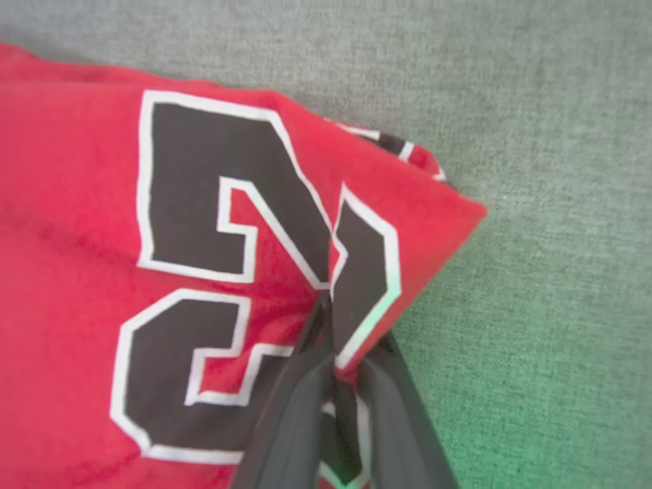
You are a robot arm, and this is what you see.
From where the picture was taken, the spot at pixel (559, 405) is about 0.08 meters away.
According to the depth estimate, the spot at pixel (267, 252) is 0.09 meters from the camera.
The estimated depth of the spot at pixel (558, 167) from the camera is 0.08 meters.
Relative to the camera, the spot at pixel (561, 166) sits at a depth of 0.08 meters.
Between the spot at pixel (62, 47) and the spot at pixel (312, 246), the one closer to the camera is the spot at pixel (312, 246).
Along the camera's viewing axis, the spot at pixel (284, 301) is 0.09 meters out.
